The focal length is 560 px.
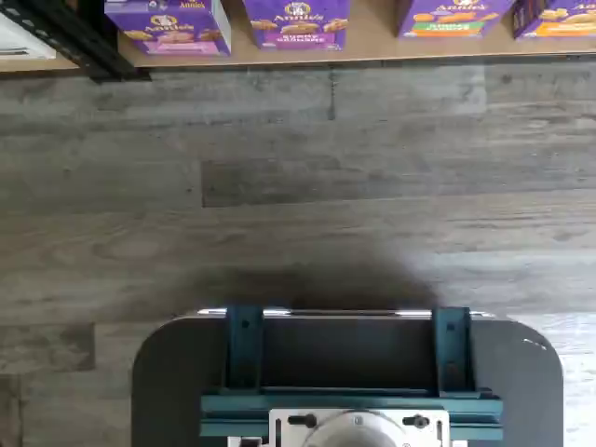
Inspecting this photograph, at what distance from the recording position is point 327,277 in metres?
0.984

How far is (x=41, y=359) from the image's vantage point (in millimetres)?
996

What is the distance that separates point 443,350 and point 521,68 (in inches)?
23.42

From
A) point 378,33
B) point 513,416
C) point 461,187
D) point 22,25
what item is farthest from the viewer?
point 461,187

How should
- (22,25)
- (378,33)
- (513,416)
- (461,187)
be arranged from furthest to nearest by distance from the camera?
(461,187)
(378,33)
(22,25)
(513,416)

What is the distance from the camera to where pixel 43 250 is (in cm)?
99.9

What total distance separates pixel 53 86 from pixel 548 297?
94.3 cm

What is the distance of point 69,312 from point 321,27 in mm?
646

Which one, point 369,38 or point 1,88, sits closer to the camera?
point 369,38

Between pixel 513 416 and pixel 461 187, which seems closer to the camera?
pixel 513 416

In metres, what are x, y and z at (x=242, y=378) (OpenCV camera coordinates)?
(-0.071, 0.163, 0.634)

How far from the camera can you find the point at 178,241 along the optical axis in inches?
39.13

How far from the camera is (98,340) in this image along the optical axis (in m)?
0.994

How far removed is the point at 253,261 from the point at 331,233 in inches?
5.72

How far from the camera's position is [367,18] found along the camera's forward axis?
92.2 cm

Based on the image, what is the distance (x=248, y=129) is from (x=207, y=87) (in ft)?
0.344

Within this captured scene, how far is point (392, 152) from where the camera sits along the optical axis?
3.234 ft

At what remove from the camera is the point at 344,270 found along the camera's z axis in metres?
0.984

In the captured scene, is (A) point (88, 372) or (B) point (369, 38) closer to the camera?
(B) point (369, 38)

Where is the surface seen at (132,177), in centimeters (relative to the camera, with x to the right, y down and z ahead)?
(-30.7, -9.9, 99.7)

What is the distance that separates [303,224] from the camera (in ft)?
3.238

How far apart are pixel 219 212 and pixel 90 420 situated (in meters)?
0.427

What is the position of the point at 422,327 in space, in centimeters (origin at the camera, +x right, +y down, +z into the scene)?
(13.5, 10.9, 65.2)
